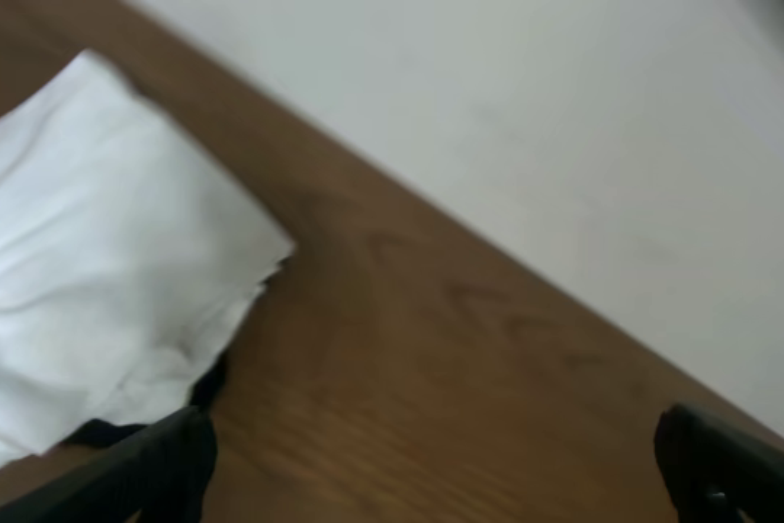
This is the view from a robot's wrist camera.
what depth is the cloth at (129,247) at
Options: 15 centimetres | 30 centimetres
30 centimetres
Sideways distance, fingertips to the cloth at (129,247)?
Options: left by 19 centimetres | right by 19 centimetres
left by 19 centimetres
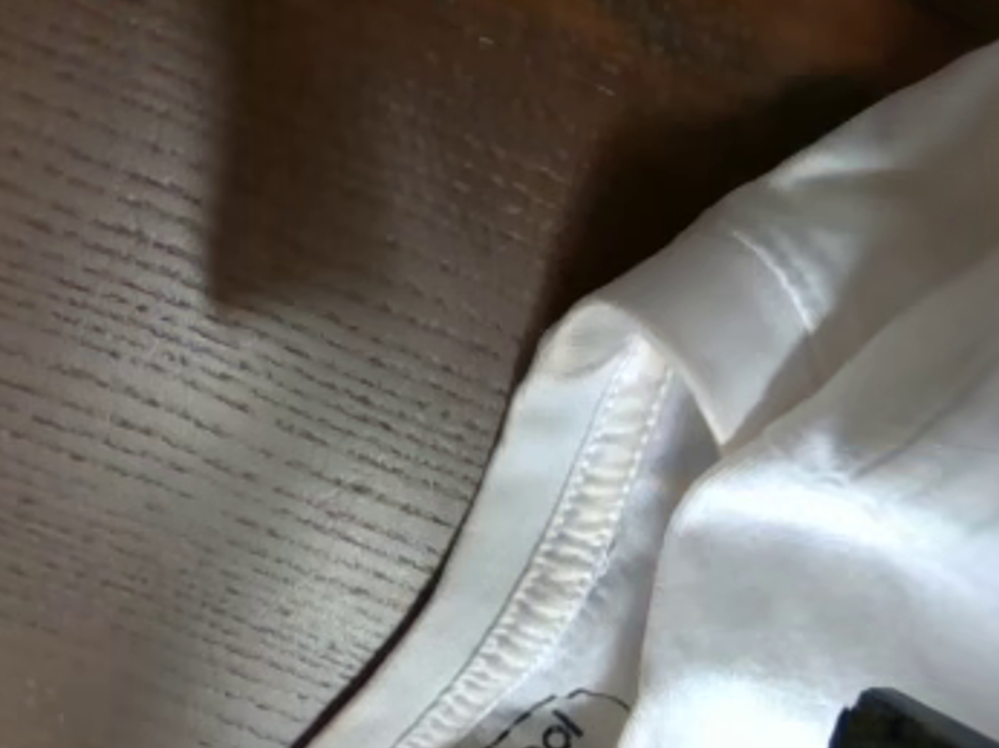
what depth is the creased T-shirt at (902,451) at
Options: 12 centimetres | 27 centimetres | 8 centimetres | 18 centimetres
12 centimetres
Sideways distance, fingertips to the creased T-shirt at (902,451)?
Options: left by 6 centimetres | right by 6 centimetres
right by 6 centimetres
